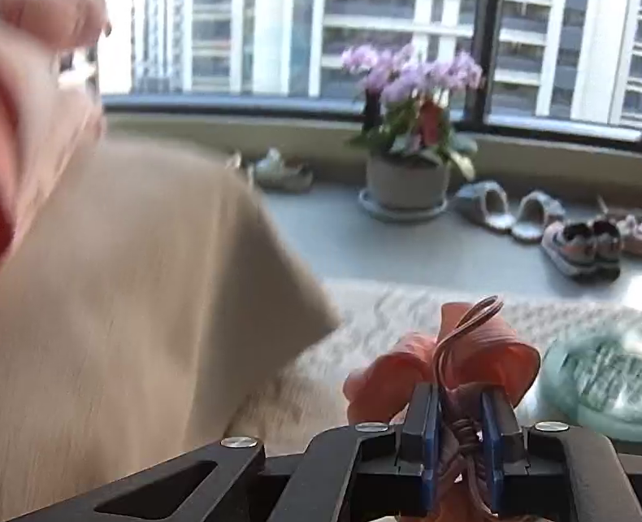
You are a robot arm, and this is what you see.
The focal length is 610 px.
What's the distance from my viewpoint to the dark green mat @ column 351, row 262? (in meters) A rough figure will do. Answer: I can't answer that: there isn't a dark green mat in the photo.
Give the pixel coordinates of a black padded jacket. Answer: This image doesn't seem to have a black padded jacket in it.
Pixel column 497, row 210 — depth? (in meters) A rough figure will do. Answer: approximately 1.84 metres
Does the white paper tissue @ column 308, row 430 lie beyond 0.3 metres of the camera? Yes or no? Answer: I don't see the white paper tissue anywhere in the frame.
